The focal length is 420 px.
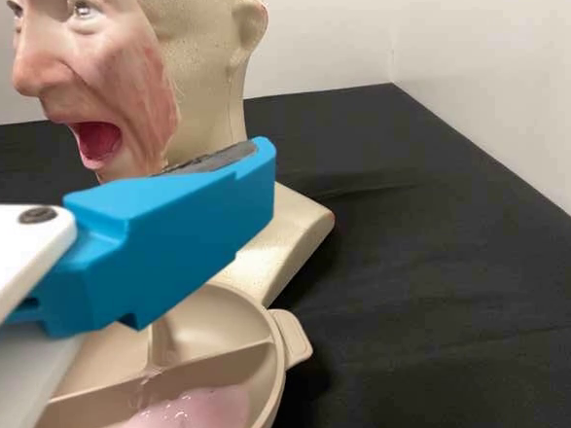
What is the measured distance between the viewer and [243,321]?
1.054ft

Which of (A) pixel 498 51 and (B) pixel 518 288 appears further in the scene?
(A) pixel 498 51

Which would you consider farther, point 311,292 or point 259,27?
point 311,292

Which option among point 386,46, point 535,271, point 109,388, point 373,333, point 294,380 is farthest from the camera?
point 386,46

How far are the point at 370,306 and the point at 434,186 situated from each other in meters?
0.235

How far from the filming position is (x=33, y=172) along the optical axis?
2.291ft

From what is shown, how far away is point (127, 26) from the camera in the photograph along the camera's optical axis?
0.260 meters

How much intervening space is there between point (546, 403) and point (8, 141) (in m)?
0.951

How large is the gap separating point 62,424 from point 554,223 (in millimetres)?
473

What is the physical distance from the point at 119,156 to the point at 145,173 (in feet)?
0.072

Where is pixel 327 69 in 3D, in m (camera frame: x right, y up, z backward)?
(0.094, 0.324, -0.936)

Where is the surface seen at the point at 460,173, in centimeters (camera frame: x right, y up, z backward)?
(23.2, 5.4, -55.4)

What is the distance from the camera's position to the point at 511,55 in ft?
1.749

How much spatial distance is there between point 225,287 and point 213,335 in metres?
0.040

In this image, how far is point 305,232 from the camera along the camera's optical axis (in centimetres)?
37.7

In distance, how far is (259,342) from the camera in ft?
0.956

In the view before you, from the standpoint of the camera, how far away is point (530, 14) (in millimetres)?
491

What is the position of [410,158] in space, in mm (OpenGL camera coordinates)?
(184, 82, -612)

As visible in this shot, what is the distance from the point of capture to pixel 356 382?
0.307 metres

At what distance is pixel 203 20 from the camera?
0.295 meters

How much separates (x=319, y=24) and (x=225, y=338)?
763 mm

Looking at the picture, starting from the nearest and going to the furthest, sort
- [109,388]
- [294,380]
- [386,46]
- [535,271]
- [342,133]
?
[109,388]
[294,380]
[535,271]
[342,133]
[386,46]

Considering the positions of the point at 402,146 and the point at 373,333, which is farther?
the point at 402,146
